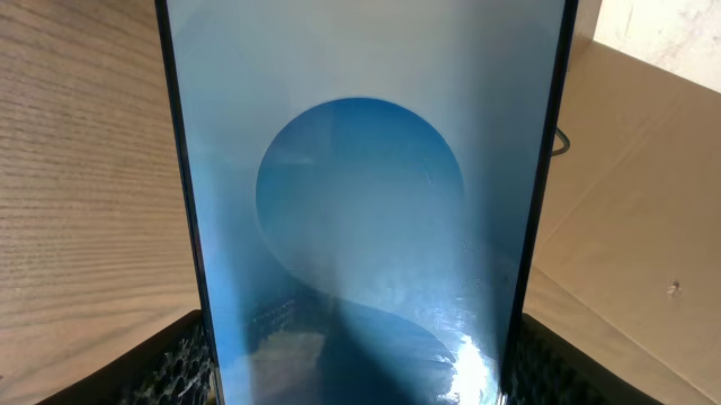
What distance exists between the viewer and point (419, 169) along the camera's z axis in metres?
0.07

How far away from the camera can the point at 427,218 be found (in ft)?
0.25

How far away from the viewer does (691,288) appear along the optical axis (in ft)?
1.92

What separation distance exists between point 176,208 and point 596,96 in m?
0.74

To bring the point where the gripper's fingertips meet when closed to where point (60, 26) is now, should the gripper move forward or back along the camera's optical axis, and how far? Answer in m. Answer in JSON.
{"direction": "forward", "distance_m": 0.025}

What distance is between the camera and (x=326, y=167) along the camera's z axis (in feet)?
0.24

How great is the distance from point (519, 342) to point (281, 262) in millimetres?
57

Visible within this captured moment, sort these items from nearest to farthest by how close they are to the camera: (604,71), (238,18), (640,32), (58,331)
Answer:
(238,18)
(58,331)
(640,32)
(604,71)

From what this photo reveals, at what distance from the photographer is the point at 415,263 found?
80mm

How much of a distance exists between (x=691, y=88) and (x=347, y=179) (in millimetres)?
792

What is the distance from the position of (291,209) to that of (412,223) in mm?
25

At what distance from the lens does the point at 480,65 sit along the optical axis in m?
0.07

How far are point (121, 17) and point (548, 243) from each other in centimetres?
72.7

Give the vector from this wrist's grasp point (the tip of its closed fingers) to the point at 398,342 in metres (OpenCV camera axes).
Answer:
(0.009, -0.001, -0.009)

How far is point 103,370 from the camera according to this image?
62 mm

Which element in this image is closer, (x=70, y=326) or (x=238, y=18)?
(x=238, y=18)

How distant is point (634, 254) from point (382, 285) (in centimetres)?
71.9

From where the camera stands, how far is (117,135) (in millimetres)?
157

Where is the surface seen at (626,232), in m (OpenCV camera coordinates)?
(0.462, 0.051, 0.634)

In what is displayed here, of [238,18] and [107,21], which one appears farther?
[107,21]

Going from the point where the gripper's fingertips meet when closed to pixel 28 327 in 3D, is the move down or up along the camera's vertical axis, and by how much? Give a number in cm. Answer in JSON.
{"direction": "down", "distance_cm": 3.1}

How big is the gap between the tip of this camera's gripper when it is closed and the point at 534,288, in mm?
698

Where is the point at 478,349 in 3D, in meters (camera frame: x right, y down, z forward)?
(0.028, 0.035, 0.087)

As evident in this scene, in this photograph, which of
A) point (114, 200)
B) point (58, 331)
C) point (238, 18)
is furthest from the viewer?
point (58, 331)

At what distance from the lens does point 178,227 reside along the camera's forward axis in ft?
0.72

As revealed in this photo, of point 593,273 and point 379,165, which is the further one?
point 593,273

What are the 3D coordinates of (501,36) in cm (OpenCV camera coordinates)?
(2.5, -3.0, 6.6)
